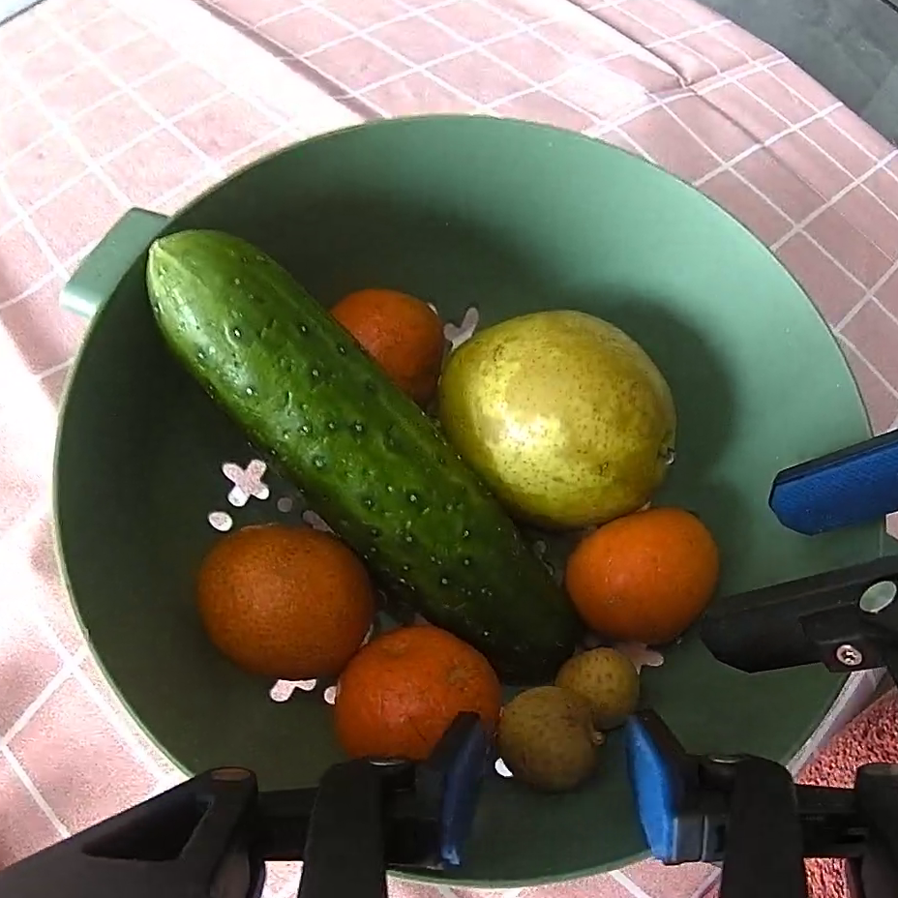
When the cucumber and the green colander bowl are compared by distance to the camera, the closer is the cucumber.
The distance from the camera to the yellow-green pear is 7 inches.
